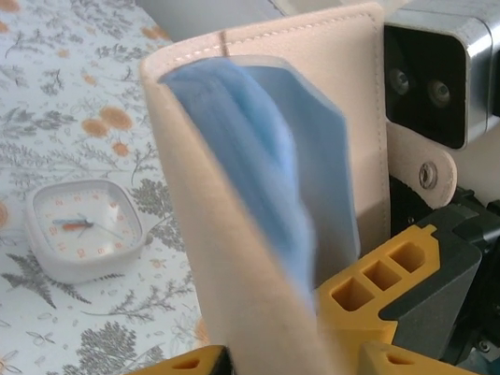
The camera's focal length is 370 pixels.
1. If the white rounded-square clock were pushed a little toward the left edge of the frame, would it get farther from the centre?
Yes.
2. To slide the white rounded-square clock away from the centre of the photo, which side of it should I push, left or right?
Right.
